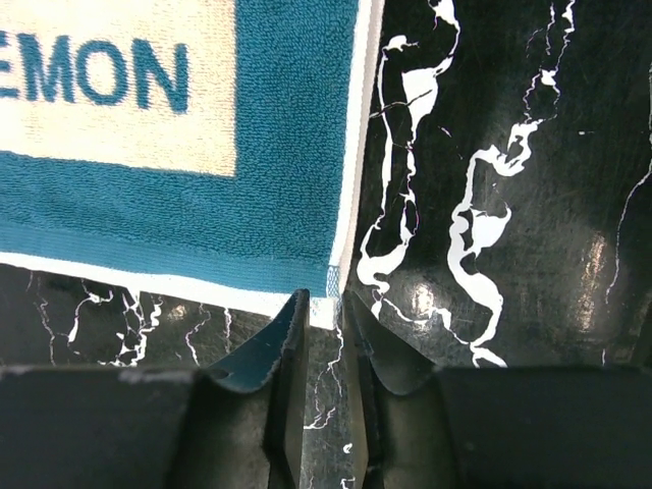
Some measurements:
The towel near x=181, y=137 is positioned to the gripper's left.
The fingertips would come level with the towel near x=181, y=137 after a forward move of 6.3 cm.
